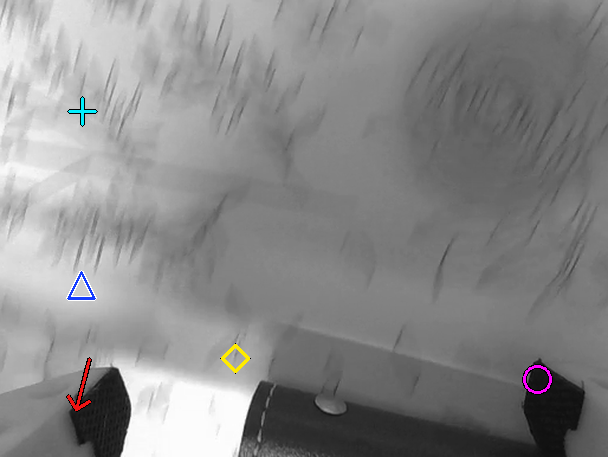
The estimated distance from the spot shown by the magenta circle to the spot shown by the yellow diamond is 6.5 centimetres.
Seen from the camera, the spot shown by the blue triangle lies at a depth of 11.6 centimetres.
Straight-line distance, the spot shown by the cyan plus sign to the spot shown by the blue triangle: 4.2 centimetres.
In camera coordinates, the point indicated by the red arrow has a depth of 7.8 centimetres.
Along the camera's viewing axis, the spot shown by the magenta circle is 9.0 centimetres out.
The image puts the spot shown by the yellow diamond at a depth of 11.0 centimetres.
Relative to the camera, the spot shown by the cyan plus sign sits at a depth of 11.1 centimetres.
